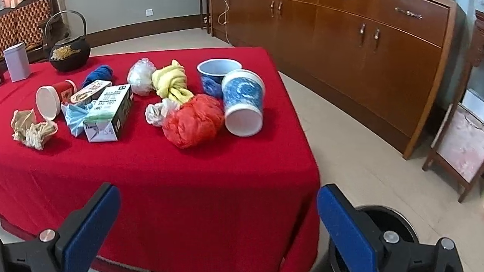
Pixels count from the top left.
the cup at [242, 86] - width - 6 centimetres.
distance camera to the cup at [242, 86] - 34 centimetres.
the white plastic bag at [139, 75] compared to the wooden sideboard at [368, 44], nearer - The white plastic bag.
